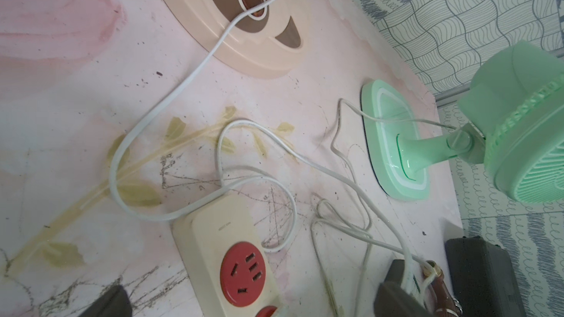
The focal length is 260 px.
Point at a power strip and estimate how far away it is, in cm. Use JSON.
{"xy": [218, 243], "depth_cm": 16.7}
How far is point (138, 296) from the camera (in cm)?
15.6
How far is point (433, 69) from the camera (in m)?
0.712
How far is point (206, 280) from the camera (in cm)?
16.2
